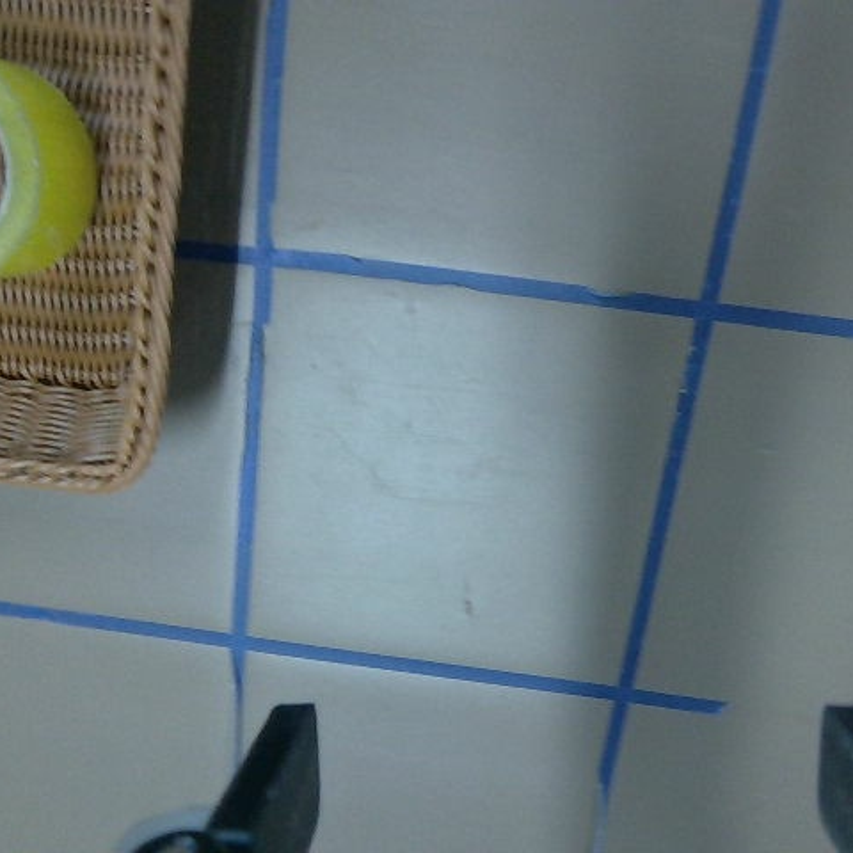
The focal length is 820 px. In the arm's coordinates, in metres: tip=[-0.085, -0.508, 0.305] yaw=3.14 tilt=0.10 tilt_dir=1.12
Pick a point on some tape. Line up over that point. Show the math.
Tape: at (38, 223)
Spot straight below the gripper: (548, 418)
Error right in the image ≈ -0.241 m
Error up in the image ≈ 0.111 m
Image right, in the arm's axes = (cos(yaw), sin(yaw)) = (cos(3.14), sin(3.14)) = (-1.000, 0.002)
Image up, in the arm's axes = (-sin(yaw), cos(yaw)) = (-0.002, -1.000)
Move = error right × image right + error up × image up = -0.241 × (-1.000, 0.002) + 0.111 × (-0.002, -1.000) = (0.241, -0.111) m
New position = tip + move = (-0.085, -0.508) + (0.241, -0.111) = (0.156, -0.619) m
Distance to move = √(0.241² + (-0.111)²) = 0.265 m
Lined up before moving (within 0.02 m)? 0.265 ≥ 0.02, so no
